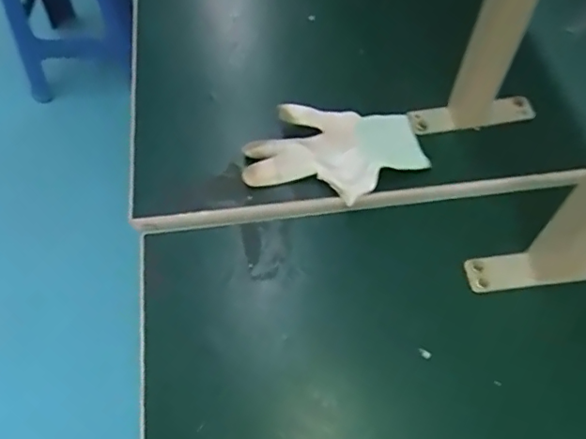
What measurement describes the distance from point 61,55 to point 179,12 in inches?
14.46

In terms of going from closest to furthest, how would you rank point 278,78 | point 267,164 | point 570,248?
point 570,248 → point 267,164 → point 278,78

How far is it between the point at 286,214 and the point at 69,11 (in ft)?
5.646

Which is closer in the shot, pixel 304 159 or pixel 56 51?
pixel 304 159

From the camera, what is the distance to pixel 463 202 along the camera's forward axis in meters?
0.504

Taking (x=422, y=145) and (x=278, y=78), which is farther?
(x=278, y=78)

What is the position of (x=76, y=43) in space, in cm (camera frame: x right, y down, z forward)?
(-64.0, -52.0, 162.0)

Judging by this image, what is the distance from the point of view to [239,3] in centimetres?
143.2

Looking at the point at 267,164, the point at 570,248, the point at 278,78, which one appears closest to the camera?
the point at 570,248

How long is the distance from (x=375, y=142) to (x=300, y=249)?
0.123m

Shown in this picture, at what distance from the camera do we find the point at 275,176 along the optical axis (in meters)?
0.513

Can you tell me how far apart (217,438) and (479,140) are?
0.392 meters

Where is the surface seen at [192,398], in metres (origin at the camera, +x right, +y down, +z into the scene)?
(-0.102, 0.183, 0.560)

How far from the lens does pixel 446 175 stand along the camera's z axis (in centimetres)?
52.0

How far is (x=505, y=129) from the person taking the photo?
1.718ft

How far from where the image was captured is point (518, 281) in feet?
1.518

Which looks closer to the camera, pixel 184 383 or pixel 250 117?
pixel 184 383

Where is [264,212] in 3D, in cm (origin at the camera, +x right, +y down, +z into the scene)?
(-2.6, -0.6, 50.4)

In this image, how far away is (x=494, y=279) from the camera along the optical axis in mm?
463

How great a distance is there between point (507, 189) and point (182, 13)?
131.2 centimetres

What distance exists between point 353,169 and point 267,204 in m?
0.087

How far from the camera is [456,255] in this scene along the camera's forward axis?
0.492m

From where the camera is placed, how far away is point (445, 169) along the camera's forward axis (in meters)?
0.523
